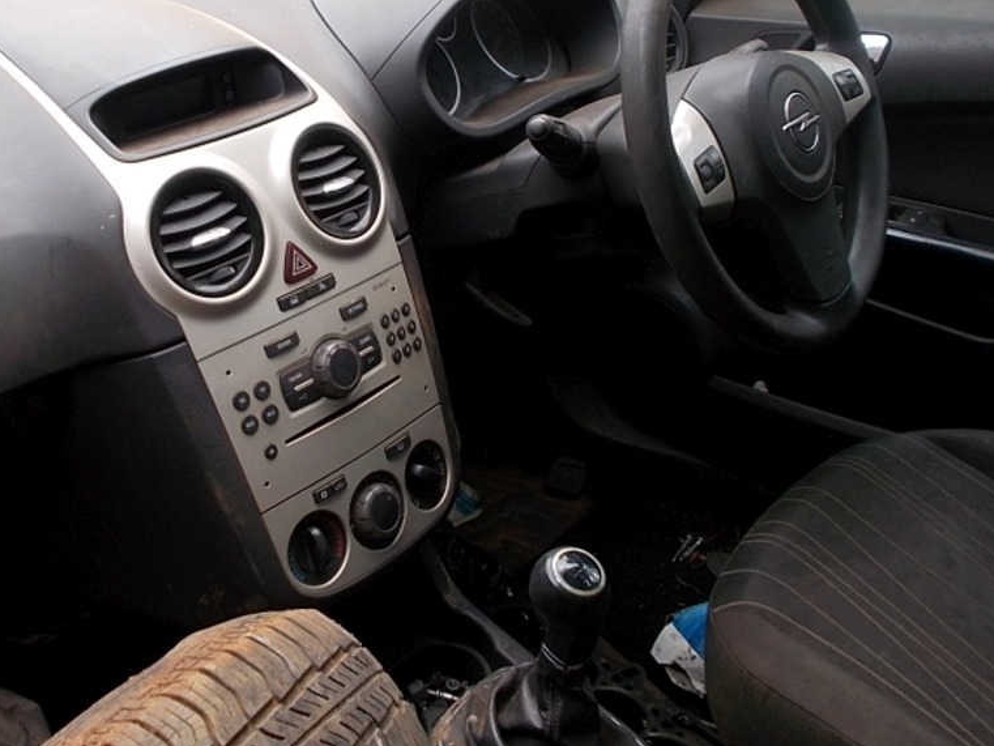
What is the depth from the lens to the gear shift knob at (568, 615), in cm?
78.5
